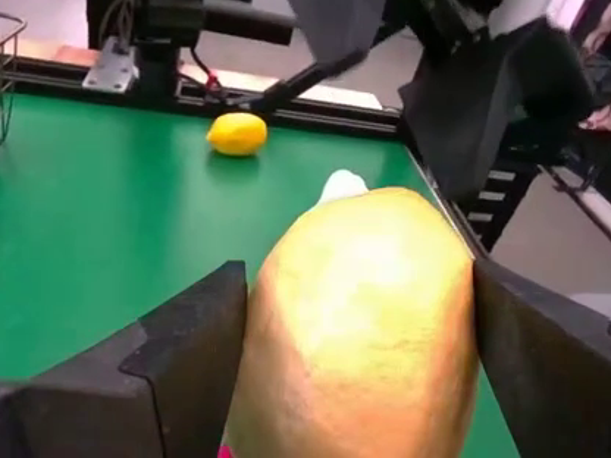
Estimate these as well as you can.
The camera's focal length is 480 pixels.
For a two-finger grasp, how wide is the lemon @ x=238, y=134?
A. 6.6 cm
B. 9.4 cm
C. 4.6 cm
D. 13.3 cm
A. 6.6 cm

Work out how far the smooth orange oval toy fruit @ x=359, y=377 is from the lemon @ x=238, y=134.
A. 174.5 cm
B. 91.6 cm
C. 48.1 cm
C. 48.1 cm

